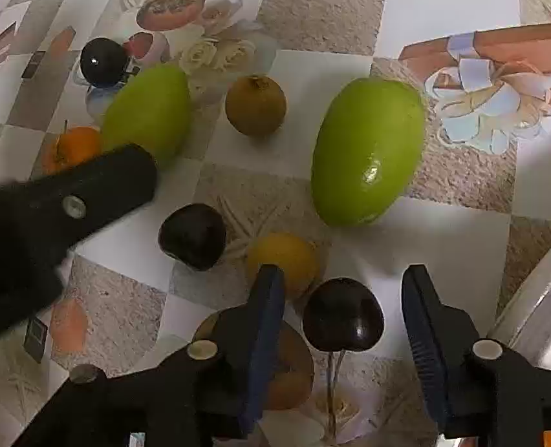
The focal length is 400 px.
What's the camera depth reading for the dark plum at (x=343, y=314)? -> 12.4 centimeters.
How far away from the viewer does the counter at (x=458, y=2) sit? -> 14.9 centimeters.
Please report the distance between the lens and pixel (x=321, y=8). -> 17.2 centimeters.
